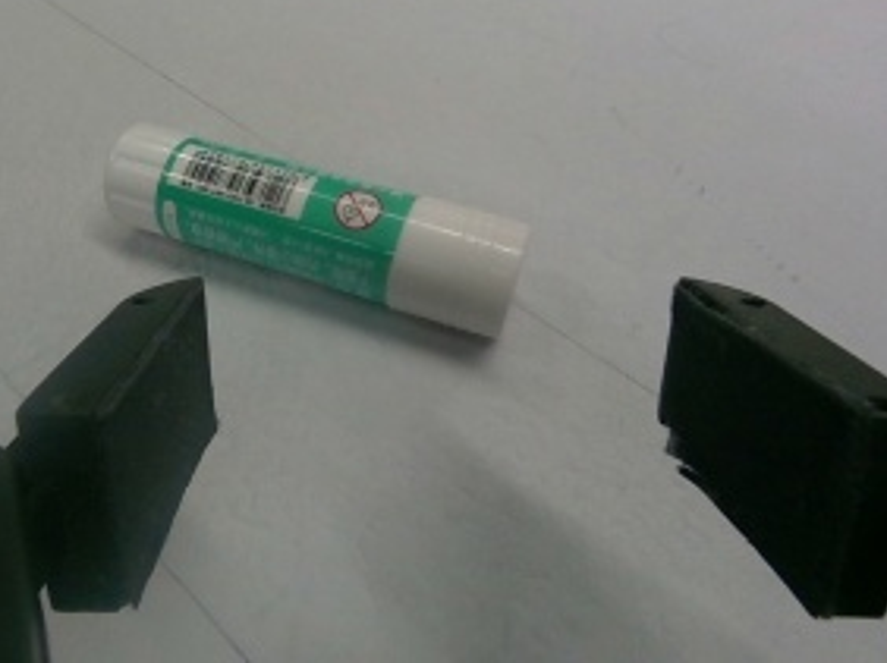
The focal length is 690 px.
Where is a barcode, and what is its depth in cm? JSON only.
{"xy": [259, 183], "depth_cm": 15.2}
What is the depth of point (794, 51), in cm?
24.5
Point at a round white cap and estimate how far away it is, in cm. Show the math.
Position in the image: (463, 246)
Opposite edges: (397, 248), (515, 282)
Size in the image = sqrt((515 - 397)^2 + (282 - 248)^2) = 123 px
True size: about 2.5 cm
Distance = focal length * true size / size in the image = 690 * 2.5 / 123 = 14.0 cm
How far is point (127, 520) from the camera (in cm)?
6.9
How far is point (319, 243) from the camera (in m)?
0.15
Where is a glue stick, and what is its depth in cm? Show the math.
Position in the image: (407, 249)
Opposite edges: (108, 164), (513, 282)
Size in the image = sqrt((513 - 108)^2 + (282 - 164)^2) = 422 px
True size: about 9.5 cm
Distance = focal length * true size / size in the image = 690 * 9.5 / 422 = 15.5 cm
